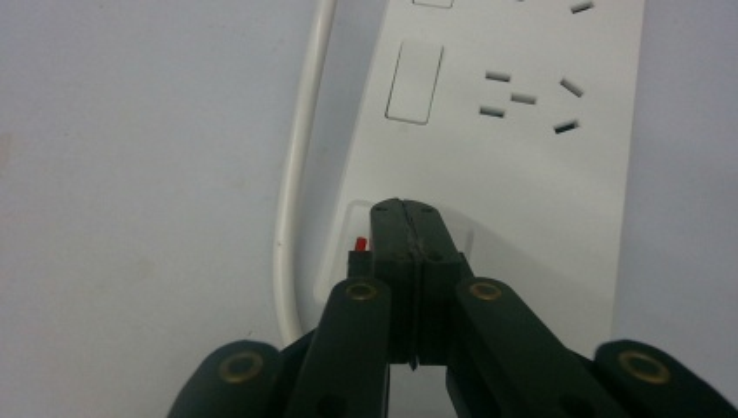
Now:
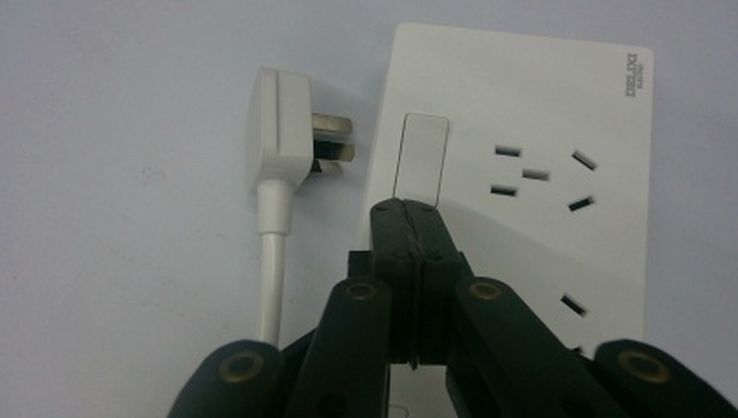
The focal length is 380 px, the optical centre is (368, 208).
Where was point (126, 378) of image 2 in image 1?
[192, 80]
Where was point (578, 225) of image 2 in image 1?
out of view
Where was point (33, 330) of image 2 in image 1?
[116, 46]
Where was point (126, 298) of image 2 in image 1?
[196, 23]
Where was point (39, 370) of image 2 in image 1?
[119, 75]
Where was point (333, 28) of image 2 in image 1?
out of view
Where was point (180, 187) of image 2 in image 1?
out of view
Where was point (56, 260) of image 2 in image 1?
out of view
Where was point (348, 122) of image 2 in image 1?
out of view
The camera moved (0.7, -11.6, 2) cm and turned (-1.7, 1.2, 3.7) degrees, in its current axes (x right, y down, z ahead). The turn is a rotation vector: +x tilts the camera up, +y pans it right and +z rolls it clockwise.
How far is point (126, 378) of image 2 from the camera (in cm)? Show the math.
Match in image 1: (192, 80)
Lens distortion: small
With the camera's turn undone = (192, 80) rotated by (1.7, -1.2, -3.7) degrees = (172, 78)
Parallax in y = 78 − 378 = -300 px
Pixels from centre = 78 − 208 = -130 px
Depth = (focal length × move down − pixels from centre × move ahead) ÷ parallax = (380 × (-11.6) − (-130) × 2) ÷ (-300) = (-4408 − (-260)) ÷ (-300) = -4148 ÷ (-300) = 13.8 cm
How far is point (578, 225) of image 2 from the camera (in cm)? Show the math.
Match in image 1: out of view, so can't triangulate
Depth ≈ 11.1 cm
